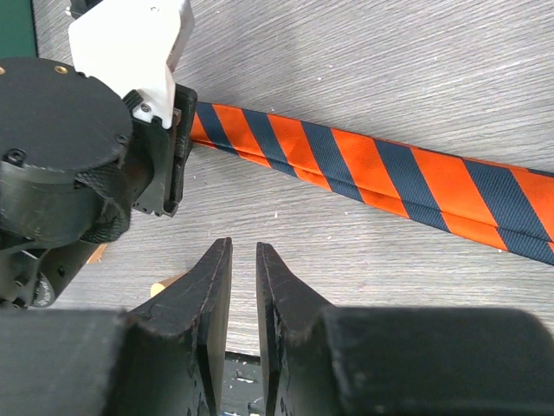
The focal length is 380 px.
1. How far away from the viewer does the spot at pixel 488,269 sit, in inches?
9.5 in
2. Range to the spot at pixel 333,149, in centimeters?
27.0 cm
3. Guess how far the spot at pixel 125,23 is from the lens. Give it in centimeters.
18.0 cm
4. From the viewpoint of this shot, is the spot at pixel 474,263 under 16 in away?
Yes
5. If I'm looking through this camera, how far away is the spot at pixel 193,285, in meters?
0.097 m
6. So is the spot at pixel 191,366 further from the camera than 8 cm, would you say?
No
